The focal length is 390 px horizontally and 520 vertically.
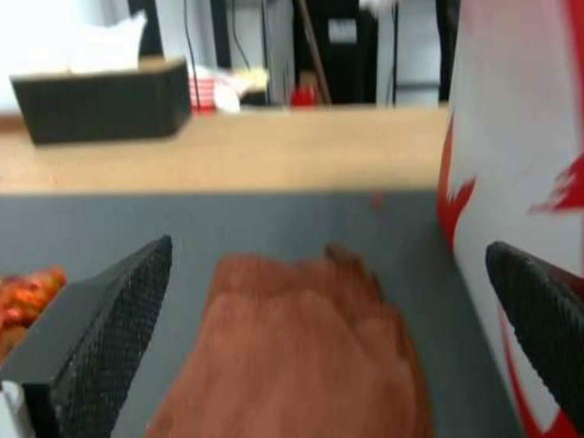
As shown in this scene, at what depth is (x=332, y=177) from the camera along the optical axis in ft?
1.458

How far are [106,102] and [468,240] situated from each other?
515mm

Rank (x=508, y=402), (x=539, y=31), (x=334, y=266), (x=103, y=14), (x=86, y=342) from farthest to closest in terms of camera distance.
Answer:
(x=103, y=14) → (x=334, y=266) → (x=508, y=402) → (x=539, y=31) → (x=86, y=342)

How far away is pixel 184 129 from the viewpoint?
0.615m

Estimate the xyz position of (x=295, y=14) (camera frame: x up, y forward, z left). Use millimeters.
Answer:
(960, 2420, -31)

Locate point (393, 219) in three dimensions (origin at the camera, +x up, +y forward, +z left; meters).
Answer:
(0.000, 0.370, -0.100)

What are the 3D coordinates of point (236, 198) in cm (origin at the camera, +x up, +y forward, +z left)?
(1.7, 42.5, 6.1)

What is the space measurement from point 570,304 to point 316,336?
16.8cm

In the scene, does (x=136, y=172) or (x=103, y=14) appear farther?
(x=103, y=14)

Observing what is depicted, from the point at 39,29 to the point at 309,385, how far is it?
0.801 metres

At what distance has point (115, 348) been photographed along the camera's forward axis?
0.089m

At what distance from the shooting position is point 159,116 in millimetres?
567

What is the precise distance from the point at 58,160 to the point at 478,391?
1.873ft

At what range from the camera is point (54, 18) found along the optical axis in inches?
29.89

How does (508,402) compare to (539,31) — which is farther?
(508,402)

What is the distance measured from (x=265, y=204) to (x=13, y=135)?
1.679 feet

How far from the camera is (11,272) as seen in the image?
1.177 ft

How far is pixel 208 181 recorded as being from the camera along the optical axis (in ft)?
1.521

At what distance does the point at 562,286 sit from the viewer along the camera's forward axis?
93 mm

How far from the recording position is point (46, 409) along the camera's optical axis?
6.9 cm

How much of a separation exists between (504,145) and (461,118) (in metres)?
0.064

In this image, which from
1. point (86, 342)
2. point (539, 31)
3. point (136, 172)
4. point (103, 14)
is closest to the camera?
point (86, 342)
